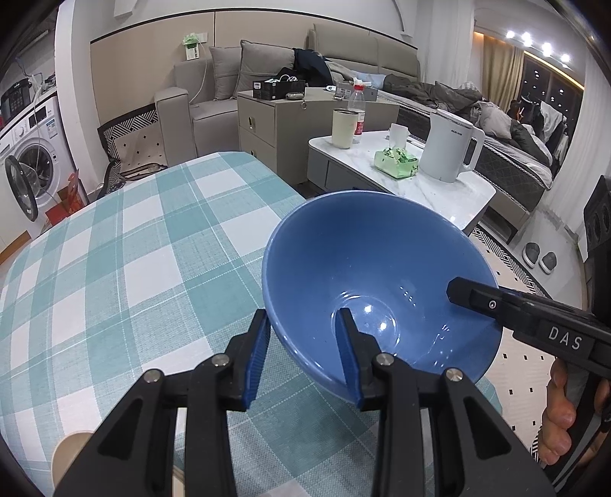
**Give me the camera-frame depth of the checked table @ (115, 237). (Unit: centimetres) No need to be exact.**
It's 28 cm away.

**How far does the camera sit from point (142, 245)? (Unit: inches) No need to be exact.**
It's roughly 11 in from the lens.

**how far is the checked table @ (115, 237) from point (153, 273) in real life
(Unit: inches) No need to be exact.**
Somewhere around 5 in.

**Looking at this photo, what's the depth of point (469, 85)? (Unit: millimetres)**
1445 mm, roughly.

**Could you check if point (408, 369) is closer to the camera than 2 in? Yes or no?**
No

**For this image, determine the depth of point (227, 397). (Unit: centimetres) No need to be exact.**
Approximately 6 cm.

